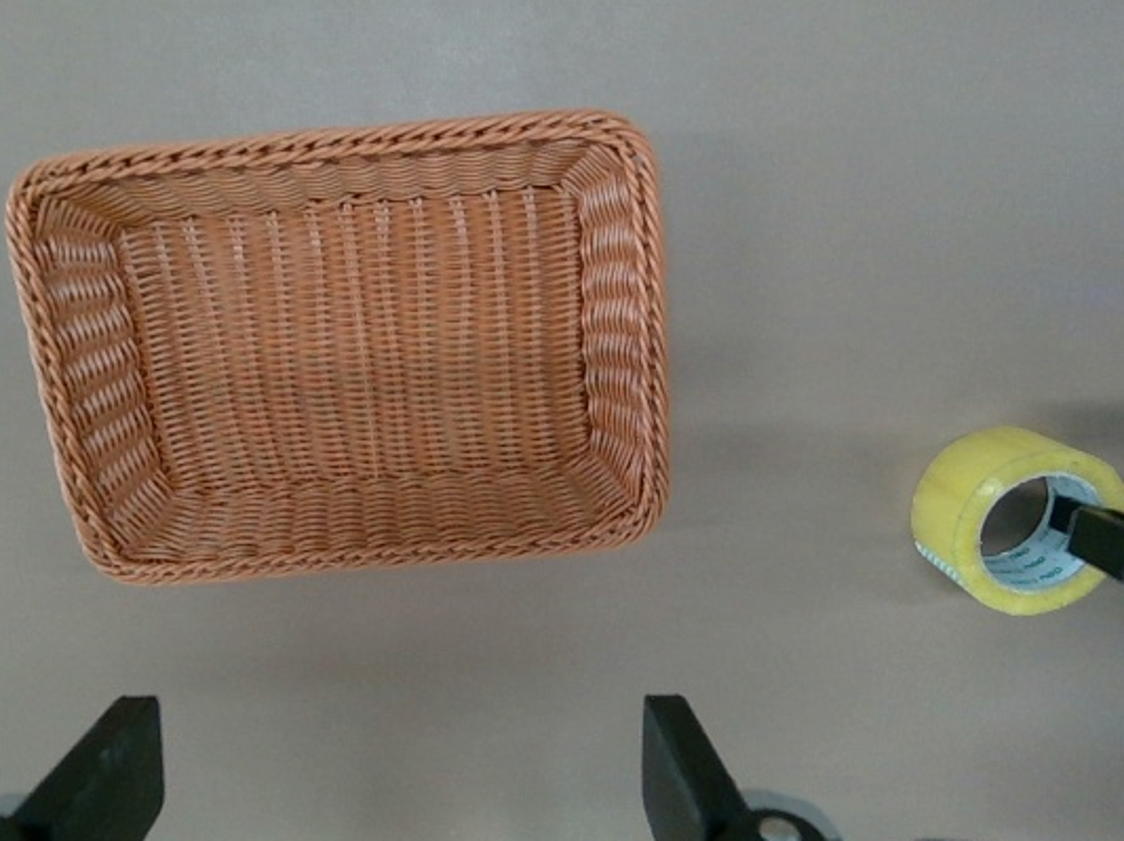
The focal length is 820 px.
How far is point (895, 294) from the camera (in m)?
0.504
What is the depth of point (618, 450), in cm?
48.8
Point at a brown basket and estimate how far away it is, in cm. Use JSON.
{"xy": [334, 348], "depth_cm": 50.0}
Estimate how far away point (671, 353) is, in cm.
51.1
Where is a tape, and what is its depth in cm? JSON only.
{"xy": [1032, 576], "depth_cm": 52.6}
